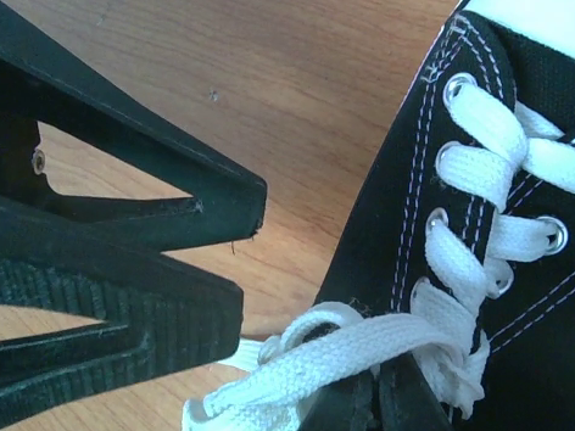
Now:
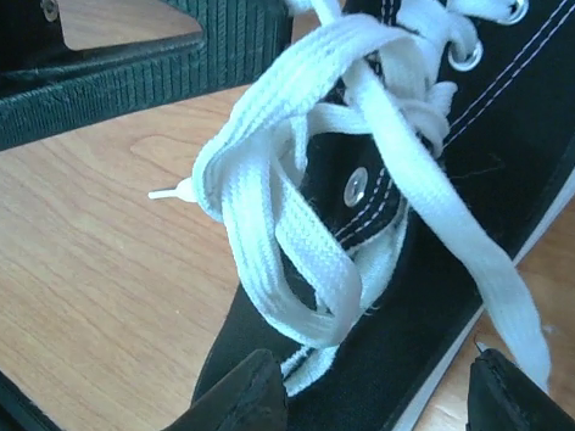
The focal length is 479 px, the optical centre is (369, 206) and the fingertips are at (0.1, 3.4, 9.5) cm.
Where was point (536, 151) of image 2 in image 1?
[566, 404]
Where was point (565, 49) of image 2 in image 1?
out of view
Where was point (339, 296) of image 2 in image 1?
out of view
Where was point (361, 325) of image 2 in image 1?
out of view
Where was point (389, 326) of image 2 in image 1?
out of view
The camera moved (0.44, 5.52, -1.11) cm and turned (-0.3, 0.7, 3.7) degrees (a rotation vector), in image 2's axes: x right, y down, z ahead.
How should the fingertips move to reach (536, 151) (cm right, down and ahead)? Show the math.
In image 1: (566, 404)
Lens distortion: small
With the camera's turn undone = (566, 404) rotated by (0.3, -0.7, -3.7) degrees = (571, 387)
Parallax in y = 387 - 151 = 236 px
Pixels from centre = 387 - 206 = 181 px
Depth = (focal length * move down - pixels from centre * move ahead) / parallax = (479 * 5.52 - 181 * (-1.11)) / 236 = (2644.08 - (-200.91)) / 236 = 2844.99 / 236 = 12.1 cm
Right of the camera = (x - centre x) * depth / focal length = (536 - 369) * 12.1 / 479 = 4.2 cm
Down from the camera = (y - centre y) * depth / focal length = (151 - 206) * 12.1 / 479 = -1.4 cm
Offset = (right, down, depth) - fingertips = (4.2, -1.4, 12.1) - (0.1, 3.4, 9.5) = (4.1, -4.8, 2.6) cm
Between the fingers? no
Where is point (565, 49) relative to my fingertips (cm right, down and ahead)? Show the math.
In image 1: out of view, so can't triangulate
Depth ≈ 11.9 cm
Right of the camera = (x - centre x) * depth / focal length = (565 - 369) * 11.9 / 479 = 4.9 cm
Down from the camera = (y - centre y) * depth / focal length = (49 - 206) * 11.9 / 479 = -3.9 cm
Offset = (right, down, depth) - fingertips = (4.9, -3.9, 11.9) - (0.1, 3.4, 9.5) = (4.8, -7.3, 2.4) cm
Between the fingers? no
